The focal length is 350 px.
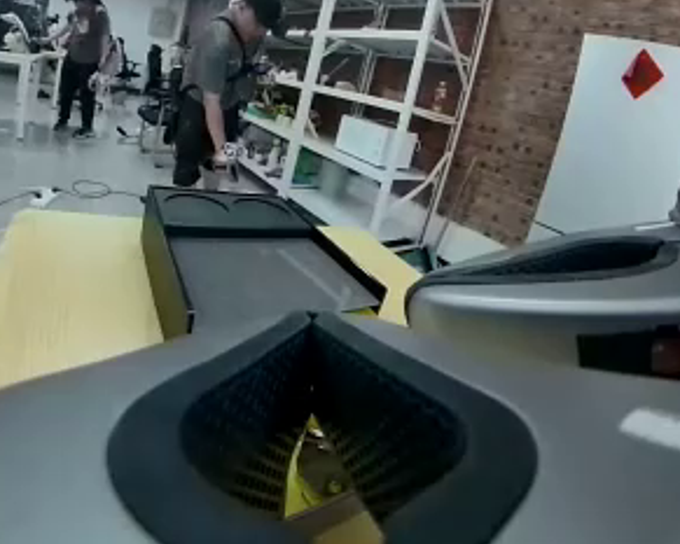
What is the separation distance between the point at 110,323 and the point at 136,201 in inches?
204.29

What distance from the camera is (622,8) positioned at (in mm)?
3043

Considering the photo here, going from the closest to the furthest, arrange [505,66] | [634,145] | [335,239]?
[335,239]
[634,145]
[505,66]

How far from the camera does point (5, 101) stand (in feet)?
22.25

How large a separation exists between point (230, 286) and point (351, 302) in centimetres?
27.3

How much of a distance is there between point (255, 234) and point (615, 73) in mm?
3624

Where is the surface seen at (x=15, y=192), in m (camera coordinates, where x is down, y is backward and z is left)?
(-0.794, -3.908, 4.728)

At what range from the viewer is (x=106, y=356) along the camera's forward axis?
2.159ft

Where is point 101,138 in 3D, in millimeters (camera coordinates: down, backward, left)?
(-2905, -7053, 5870)

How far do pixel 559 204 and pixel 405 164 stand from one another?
2434 mm

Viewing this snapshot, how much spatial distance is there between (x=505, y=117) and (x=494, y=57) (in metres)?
1.00

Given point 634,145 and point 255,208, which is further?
point 634,145

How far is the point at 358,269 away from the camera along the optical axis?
2.952 feet

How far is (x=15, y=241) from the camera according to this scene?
78.0cm

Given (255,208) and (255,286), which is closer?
(255,286)

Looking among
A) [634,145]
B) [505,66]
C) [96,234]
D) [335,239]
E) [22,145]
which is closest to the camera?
[96,234]

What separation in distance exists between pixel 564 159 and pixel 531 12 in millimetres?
2799

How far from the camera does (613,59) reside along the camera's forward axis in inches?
96.72

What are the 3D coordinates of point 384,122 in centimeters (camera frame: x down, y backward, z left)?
(-274.4, -612.8, -87.5)

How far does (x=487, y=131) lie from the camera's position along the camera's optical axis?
492.3cm

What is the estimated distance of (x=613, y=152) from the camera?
9.019ft

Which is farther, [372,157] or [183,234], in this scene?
[372,157]

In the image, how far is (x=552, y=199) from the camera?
3.28 metres
